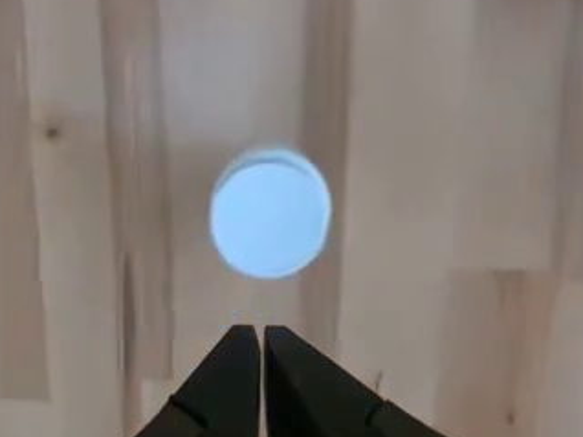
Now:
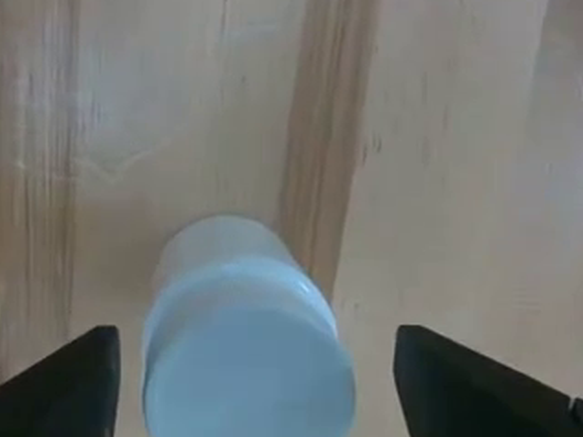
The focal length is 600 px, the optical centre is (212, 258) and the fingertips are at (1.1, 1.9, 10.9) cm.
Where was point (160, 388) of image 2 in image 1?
[218, 220]
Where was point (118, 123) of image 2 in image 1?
[190, 95]
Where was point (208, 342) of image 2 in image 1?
[243, 190]
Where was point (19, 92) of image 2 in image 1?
[127, 81]
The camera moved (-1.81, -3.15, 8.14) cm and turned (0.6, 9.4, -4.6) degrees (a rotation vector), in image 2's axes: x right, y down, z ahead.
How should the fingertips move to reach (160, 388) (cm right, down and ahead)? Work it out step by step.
Match in image 1: (218, 220)
Lens distortion: small
With the camera's turn undone = (218, 220) rotated by (-0.6, -9.4, 4.6) degrees = (122, 223)
Parallax in y = 223 - 388 = -165 px
Pixels from centre = 223 - 258 = -35 px
Depth = (focal length * move down - pixels from centre * move ahead) / parallax = (600 * (-3.15) - (-35) * 8.14) / (-165) = (-1890 - (-284.9)) / (-165) = -1605.1 / (-165) = 9.7 cm
Right of the camera = (x - centre x) * depth / focal length = (160 - 212) * 9.7 / 600 = -0.8 cm
Down from the camera = (y - centre y) * depth / focal length = (388 - 258) * 9.7 / 600 = 2.1 cm
Offset = (right, down, depth) - fingertips = (-0.8, 2.1, 9.7) - (1.1, 1.9, 10.9) = (-1.9, 0.2, -1.2) cm
Between the fingers? yes
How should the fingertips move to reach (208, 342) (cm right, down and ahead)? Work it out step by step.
Match in image 1: (243, 190)
Lens distortion: small
With the camera's turn undone = (243, 190) rotated by (-0.6, -9.4, 4.6) degrees = (150, 195)
Parallax in y = 195 - 342 = -147 px
Pixels from centre = 195 - 258 = -63 px
Depth = (focal length * move down - pixels from centre * move ahead) / parallax = (600 * (-3.15) - (-63) * 8.14) / (-147) = (-1890 - (-512.82)) / (-147) = -1377.18 / (-147) = 9.4 cm
Right of the camera = (x - centre x) * depth / focal length = (208 - 212) * 9.4 / 600 = -0.1 cm
Down from the camera = (y - centre y) * depth / focal length = (342 - 258) * 9.4 / 600 = 1.3 cm
Offset = (right, down, depth) - fingertips = (-0.1, 1.3, 9.4) - (1.1, 1.9, 10.9) = (-1.2, -0.6, -1.5) cm
Between the fingers? maybe
